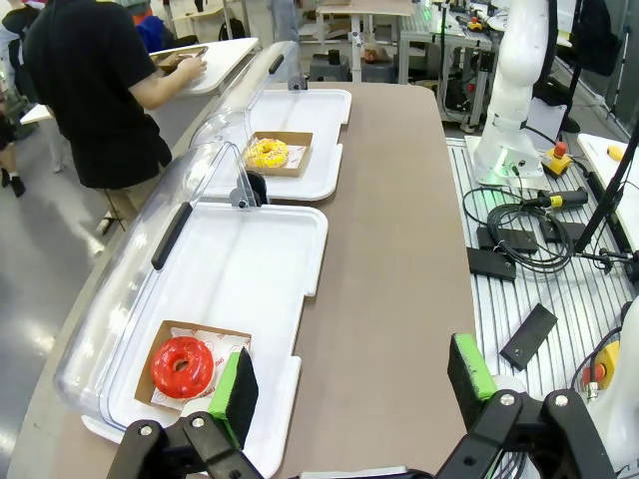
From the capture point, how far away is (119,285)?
382 mm

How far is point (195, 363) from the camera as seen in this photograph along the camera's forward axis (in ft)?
1.448

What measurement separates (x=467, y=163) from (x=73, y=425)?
111.5cm

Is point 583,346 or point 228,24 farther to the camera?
point 228,24

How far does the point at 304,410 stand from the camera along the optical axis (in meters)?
0.432

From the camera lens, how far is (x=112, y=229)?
77.27 inches

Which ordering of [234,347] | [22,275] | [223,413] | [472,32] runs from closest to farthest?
[223,413] < [234,347] < [22,275] < [472,32]

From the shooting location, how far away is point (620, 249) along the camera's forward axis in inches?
28.88

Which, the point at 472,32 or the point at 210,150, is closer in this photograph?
the point at 210,150

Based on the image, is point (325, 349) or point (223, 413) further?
point (325, 349)

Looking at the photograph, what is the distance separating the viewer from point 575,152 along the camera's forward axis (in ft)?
7.195

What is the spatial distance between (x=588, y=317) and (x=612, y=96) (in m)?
3.511

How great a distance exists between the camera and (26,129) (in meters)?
3.023

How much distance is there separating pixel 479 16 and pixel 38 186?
3690 millimetres

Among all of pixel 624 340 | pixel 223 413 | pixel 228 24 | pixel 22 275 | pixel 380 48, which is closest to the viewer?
pixel 223 413

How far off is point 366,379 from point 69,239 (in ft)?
7.321

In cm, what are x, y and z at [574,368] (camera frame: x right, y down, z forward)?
(50.5, 24.5, 55.8)

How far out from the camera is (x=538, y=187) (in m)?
0.878

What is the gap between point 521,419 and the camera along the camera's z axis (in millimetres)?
82

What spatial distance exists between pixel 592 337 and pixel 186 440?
0.809 meters

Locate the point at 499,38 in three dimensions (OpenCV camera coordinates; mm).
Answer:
(1182, -1344, 1886)

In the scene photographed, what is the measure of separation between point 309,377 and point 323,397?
0.035 meters

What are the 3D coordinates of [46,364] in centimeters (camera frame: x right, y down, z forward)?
(-132.9, 58.8, 134.6)
